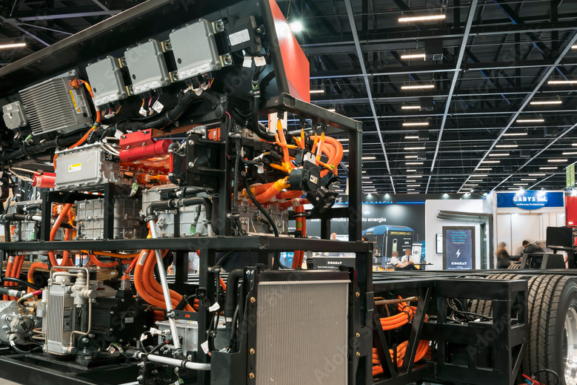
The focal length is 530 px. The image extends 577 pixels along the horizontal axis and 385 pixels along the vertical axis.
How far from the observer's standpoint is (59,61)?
10.4 ft

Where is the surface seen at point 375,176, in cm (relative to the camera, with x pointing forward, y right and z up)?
(3076, 506, 94)

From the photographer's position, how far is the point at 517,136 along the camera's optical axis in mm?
20970

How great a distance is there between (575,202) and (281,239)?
19782mm

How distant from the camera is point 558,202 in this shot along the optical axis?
18229 millimetres

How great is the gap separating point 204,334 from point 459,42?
42.1 feet

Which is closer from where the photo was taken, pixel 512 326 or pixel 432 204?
pixel 512 326

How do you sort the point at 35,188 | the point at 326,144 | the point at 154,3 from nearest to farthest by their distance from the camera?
the point at 154,3, the point at 326,144, the point at 35,188

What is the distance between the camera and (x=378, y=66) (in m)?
15.3

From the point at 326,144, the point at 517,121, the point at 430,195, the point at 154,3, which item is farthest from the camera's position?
the point at 430,195

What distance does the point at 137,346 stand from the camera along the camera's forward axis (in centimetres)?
282

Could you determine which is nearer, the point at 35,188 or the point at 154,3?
the point at 154,3

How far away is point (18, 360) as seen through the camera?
9.48 feet

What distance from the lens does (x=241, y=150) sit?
7.71ft

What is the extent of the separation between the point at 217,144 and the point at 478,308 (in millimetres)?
2459

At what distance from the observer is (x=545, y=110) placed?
17.2 meters

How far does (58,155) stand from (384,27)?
38.5ft

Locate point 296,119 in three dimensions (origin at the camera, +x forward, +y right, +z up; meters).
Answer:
(18.57, 0.29, 2.53)

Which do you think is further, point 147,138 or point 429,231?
point 429,231

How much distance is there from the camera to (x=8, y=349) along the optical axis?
3247mm

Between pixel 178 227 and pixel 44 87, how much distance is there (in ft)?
4.94

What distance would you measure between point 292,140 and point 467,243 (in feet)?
46.0

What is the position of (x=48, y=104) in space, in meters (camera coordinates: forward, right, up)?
(3.43, -1.53, 0.56)
